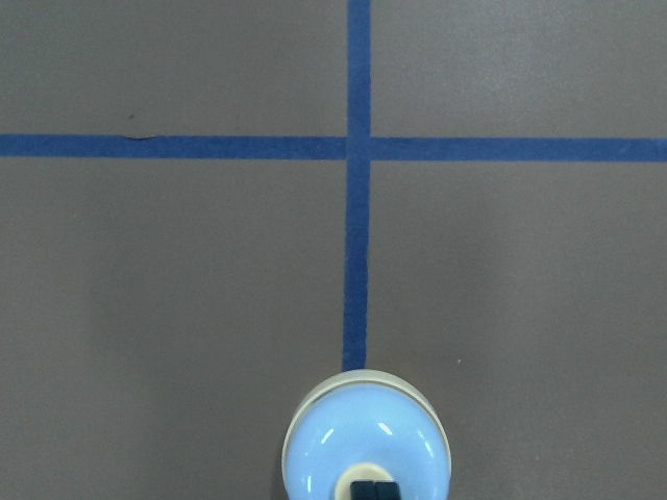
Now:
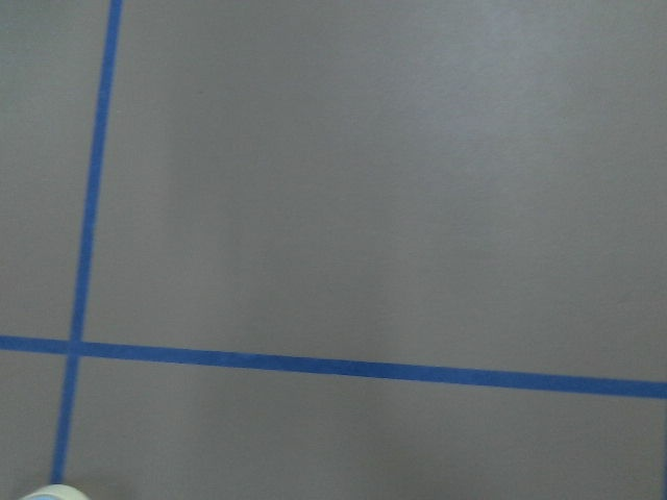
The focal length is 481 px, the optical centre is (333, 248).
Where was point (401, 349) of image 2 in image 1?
out of view
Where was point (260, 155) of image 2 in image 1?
out of view
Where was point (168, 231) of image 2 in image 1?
out of view
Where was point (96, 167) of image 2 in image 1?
out of view
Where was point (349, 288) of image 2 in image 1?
out of view
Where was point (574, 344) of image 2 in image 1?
out of view
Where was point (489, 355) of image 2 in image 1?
out of view
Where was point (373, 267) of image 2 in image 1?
out of view
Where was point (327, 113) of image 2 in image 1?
out of view
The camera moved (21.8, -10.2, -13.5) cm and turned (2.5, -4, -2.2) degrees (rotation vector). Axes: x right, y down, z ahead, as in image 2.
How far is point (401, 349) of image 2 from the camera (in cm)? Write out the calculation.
Match in image 1: out of view, so can't triangulate
Estimated depth ≈ 31.1 cm
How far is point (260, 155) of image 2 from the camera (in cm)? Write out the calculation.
Match in image 1: out of view, so can't triangulate
Estimated depth ≈ 33.5 cm
